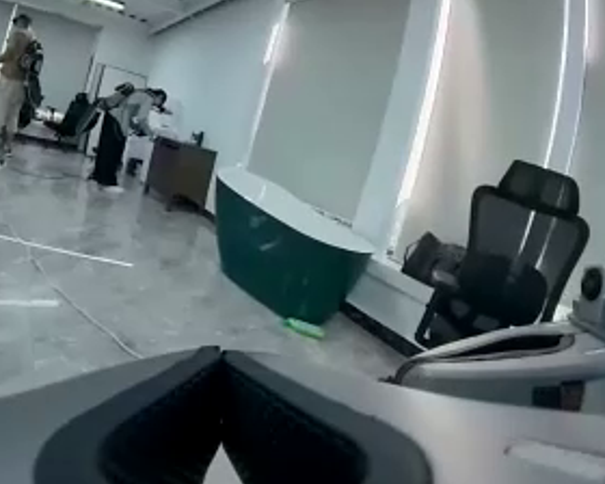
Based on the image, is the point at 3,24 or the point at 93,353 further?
the point at 3,24

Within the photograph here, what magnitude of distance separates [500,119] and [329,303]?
148.9cm

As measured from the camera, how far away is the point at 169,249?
227.4 cm

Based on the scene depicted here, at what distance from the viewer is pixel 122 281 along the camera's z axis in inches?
61.54

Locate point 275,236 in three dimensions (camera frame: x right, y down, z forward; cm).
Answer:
(-14.7, -2.9, 182.1)

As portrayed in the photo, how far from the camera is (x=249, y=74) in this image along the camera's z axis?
3.231 m

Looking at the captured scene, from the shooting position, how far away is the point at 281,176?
304.7 cm

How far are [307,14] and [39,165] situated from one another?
3.738 metres

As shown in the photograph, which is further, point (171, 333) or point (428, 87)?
point (428, 87)

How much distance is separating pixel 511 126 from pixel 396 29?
3.772 ft

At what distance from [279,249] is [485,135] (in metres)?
1.428

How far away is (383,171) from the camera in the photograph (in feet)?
7.150

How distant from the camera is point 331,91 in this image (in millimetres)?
2648

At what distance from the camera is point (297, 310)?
1.899 meters

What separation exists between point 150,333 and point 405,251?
170.1 centimetres

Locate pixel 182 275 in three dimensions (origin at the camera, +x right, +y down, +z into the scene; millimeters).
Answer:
(-734, 224, 1935)

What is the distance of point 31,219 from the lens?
1764 millimetres

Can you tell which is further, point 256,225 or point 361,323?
point 361,323

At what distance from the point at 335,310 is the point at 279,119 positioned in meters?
1.950

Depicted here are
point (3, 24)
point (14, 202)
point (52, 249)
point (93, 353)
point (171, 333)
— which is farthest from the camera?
point (3, 24)

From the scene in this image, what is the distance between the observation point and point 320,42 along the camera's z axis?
8.837ft

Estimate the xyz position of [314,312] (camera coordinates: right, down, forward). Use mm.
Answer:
(74, 404, 1914)

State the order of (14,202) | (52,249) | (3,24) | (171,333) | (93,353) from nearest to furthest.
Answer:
(93,353) → (171,333) → (52,249) → (14,202) → (3,24)
